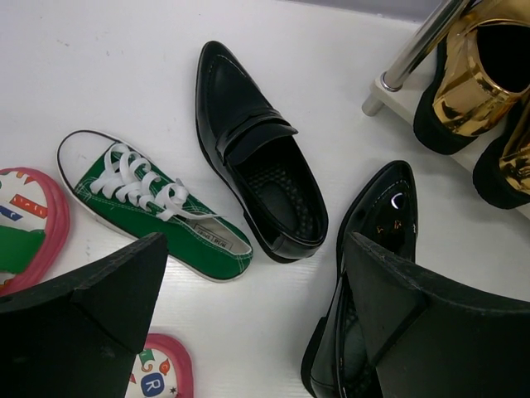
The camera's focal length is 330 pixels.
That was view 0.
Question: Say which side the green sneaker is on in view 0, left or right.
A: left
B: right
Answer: A

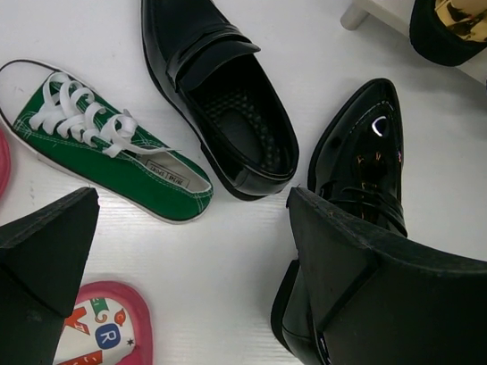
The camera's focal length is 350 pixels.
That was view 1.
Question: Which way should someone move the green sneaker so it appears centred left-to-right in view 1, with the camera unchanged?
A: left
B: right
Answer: B

